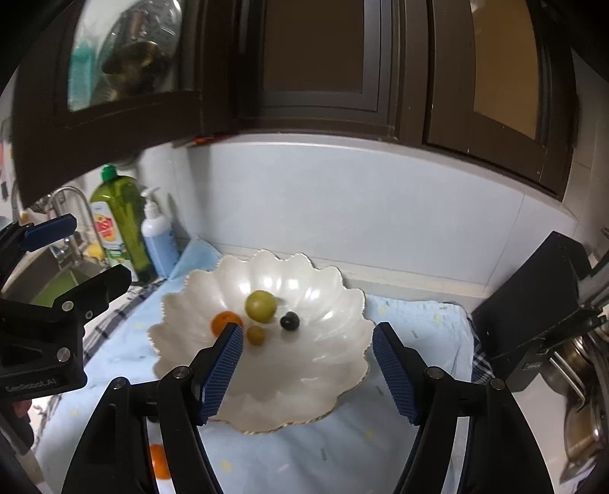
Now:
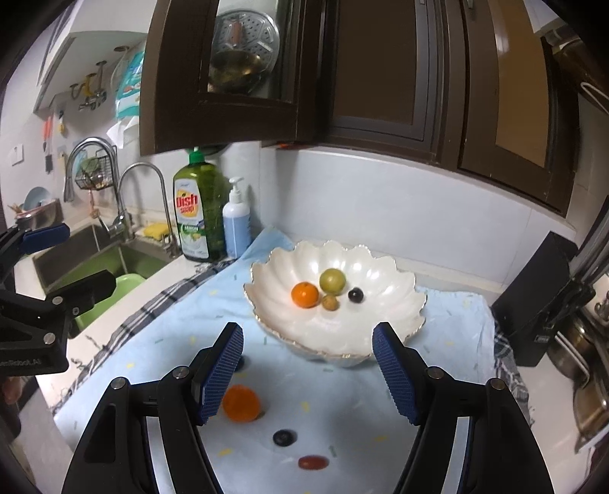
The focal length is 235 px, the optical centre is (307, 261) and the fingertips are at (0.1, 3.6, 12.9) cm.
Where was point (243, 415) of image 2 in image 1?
[160, 474]
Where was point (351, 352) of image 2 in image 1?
[281, 399]
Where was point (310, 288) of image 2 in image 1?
[232, 318]
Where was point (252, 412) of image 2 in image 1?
[168, 472]
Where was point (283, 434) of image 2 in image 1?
out of view
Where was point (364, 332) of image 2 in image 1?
[298, 371]
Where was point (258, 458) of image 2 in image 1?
out of view
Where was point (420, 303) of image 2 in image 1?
[367, 338]
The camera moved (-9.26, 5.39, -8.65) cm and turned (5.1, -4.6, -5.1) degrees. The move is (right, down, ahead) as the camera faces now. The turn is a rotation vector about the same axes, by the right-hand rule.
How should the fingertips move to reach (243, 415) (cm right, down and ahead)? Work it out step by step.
Same point in image 1: (160, 474)
Lens distortion: too large to triangulate
Depth ≈ 20.4 cm
Right of the camera ≈ -6.9 cm
Down from the camera ≈ 16.3 cm
From the fingertips = (right, down, depth) − fingertips = (-6.9, 16.3, 20.4) − (0.1, 3.6, 12.9) = (-7.0, 12.7, 7.5) cm
Between the fingers? no
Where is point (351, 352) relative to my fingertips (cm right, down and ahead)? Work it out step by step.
Same point in image 1: (281, 399)
Lens distortion: too large to triangulate
Depth ≈ 30.9 cm
Right of the camera ≈ 6.1 cm
Down from the camera ≈ 12.8 cm
From the fingertips = (right, down, depth) − fingertips = (6.1, 12.8, 30.9) − (0.1, 3.6, 12.9) = (6.0, 9.2, 18.0) cm
Between the fingers? no
